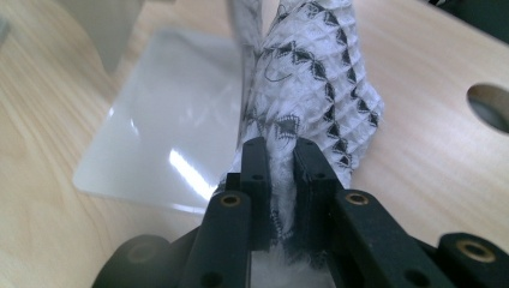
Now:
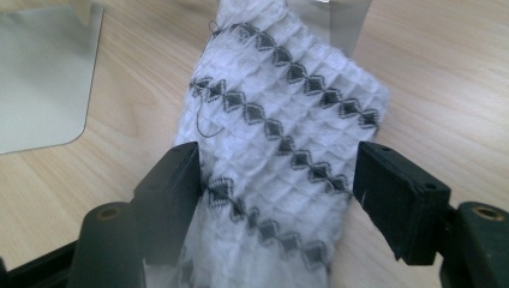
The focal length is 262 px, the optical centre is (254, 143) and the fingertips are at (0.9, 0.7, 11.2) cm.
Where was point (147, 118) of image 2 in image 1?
[7, 172]
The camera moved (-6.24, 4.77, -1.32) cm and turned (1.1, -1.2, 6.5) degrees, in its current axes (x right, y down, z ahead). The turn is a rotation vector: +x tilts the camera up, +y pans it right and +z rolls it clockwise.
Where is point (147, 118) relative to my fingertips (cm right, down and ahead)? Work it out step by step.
Match in image 1: (7, 172)
Lens distortion: small
Without the rotation = (7, 172) rotated by (-1.1, 1.2, -6.5) degrees = (21, 204)
Disparity in x = 21 - 147 = -126 px
Pixels from centre = 21 - 254 = -233 px
Depth = (focal length × move right - pixels from centre × move ahead) / disparity = (262 × (-6.24) - (-233) × (-1.32)) / (-126) = (-1634.88 - 307.56) / (-126) = -1942.44 / (-126) = 15.4 cm
Right of the camera = (x - centre x) × depth / focal length = (147 - 254) × 15.4 / 262 = -6.3 cm
Down from the camera = (y - centre y) × depth / focal length = (118 - 143) × 15.4 / 262 = -1.5 cm
Offset = (right, down, depth) - fingertips = (-6.3, -1.5, 15.4) - (0.9, 0.7, 11.2) = (-7.2, -2.2, 4.2) cm
Would the fingertips close on that exact spot? no
